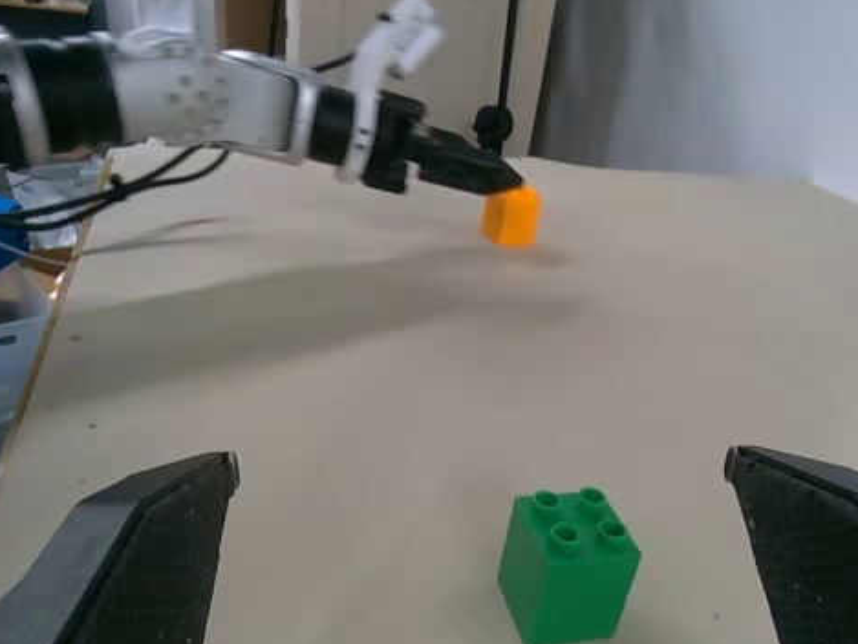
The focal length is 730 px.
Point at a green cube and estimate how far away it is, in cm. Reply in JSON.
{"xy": [569, 566], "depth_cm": 21.3}
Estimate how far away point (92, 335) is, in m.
0.360
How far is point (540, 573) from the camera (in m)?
0.216
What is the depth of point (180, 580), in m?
0.081
